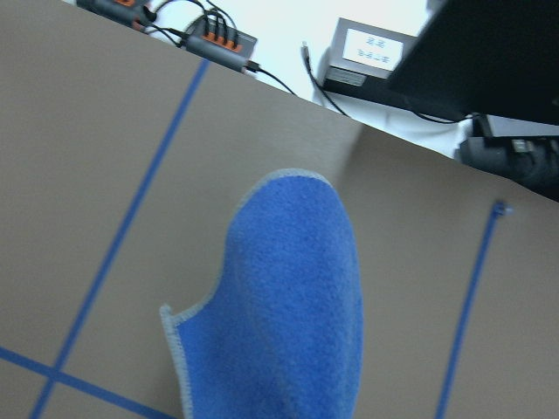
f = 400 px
Prompt: How far off is point x=174, y=58 from point x=128, y=209? I need it in mm. Tell me briefly.
Response: About 198 mm.

Prompt: Now determine: point x=268, y=360 or point x=174, y=58, which is farther from the camera? Tell me briefly.
Response: Point x=174, y=58 is farther.

Prompt: Camera distance of point x=318, y=321? I need it in mm. Tell me briefly.
Response: 170 mm, roughly.

Prompt: Quick one: depth of point x=124, y=360? I need it in mm. Tell me briefly.
Response: It's 428 mm away.

Prompt: distance camera point x=377, y=204
I need it in mm. Tell me briefly.
Response: Point x=377, y=204 sits about 489 mm away.

Prompt: At what distance from the camera does point x=128, y=209 appear? I need it in mm. Tell me briefly.
Response: Depth: 462 mm.

Prompt: Tell me how far into the scene point x=401, y=291 sits, measured from the camera. I need it in mm. Tell me briefly.
Response: Somewhere near 469 mm.

Prompt: Give an estimate of the distance between point x=377, y=204 and point x=318, y=321. I need it in mm. Tell me briefly.
Response: Somewhere around 338 mm.

